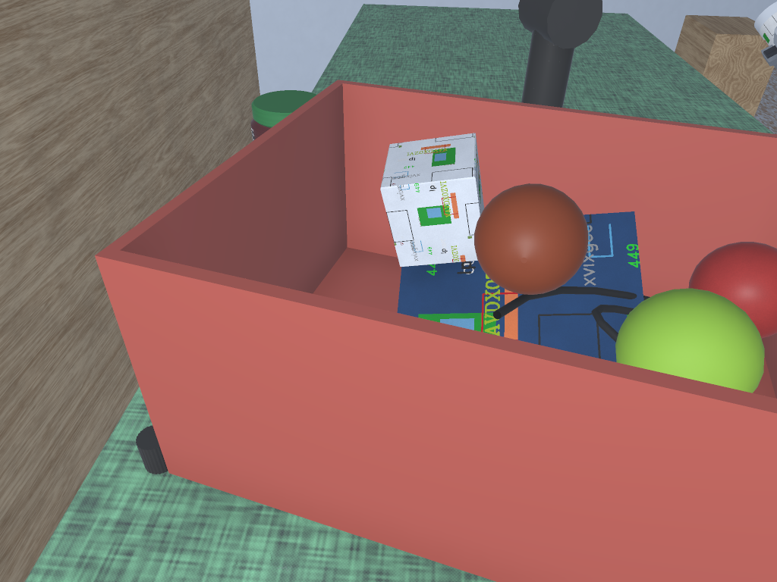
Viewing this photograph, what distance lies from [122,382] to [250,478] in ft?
2.750

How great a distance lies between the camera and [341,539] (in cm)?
34.2

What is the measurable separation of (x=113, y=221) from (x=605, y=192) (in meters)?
0.849

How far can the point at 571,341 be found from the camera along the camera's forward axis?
41.0 cm

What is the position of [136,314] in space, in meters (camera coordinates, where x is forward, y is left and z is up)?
(0.291, 0.127, -0.012)

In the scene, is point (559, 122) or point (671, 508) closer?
point (671, 508)

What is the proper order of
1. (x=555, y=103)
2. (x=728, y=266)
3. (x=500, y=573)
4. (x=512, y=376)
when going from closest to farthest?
(x=512, y=376)
(x=500, y=573)
(x=728, y=266)
(x=555, y=103)

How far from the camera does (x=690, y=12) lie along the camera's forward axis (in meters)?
3.996

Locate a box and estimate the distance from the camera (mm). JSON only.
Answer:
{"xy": [433, 199], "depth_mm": 408}

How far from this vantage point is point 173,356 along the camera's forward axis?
301mm

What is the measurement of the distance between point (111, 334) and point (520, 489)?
93.5 cm

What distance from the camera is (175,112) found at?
1.227 metres

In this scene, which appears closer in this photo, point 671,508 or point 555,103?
point 671,508

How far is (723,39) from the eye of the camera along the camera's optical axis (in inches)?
93.96

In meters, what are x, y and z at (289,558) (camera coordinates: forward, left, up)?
(0.332, 0.057, -0.154)

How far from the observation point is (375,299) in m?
0.526

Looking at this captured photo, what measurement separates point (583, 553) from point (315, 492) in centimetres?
14.7

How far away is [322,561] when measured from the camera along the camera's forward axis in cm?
33.1
